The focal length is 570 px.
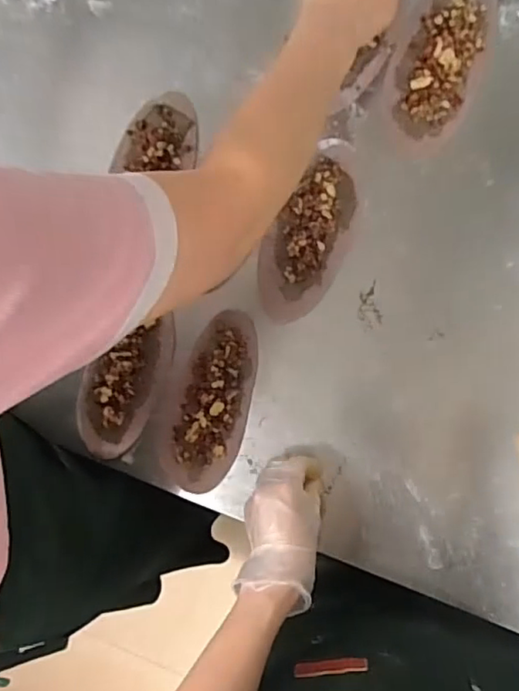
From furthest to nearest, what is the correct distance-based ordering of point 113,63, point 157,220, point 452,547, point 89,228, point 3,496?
point 113,63 → point 452,547 → point 3,496 → point 157,220 → point 89,228

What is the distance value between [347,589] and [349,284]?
0.339 m

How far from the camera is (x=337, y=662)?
0.475 metres

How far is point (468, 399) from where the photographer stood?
58.9 cm

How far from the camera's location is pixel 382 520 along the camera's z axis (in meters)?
0.577

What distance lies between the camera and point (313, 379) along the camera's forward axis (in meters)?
0.615

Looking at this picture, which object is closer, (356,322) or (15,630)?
(15,630)

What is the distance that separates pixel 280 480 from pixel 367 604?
20.9cm

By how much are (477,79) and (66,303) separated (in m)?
0.494

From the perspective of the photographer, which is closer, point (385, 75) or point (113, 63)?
point (385, 75)

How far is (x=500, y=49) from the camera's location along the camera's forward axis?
1.978ft

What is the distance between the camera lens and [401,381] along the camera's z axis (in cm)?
59.6

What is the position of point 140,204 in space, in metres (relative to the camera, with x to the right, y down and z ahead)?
(-0.069, -0.081, 0.361)

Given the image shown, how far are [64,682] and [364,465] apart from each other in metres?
1.218

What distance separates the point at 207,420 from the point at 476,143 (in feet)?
1.309

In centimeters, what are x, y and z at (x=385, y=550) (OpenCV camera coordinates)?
(13.3, 21.6, 57.0)

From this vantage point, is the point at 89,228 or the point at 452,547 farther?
the point at 452,547

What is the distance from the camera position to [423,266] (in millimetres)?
591

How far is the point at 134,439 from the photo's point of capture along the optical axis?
2.068ft

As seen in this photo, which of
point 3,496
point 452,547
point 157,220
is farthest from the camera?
point 452,547

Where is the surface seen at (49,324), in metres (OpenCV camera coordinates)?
(-0.108, -0.009, 0.311)

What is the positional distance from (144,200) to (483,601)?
1.634 ft

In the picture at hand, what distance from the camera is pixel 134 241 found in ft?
1.150
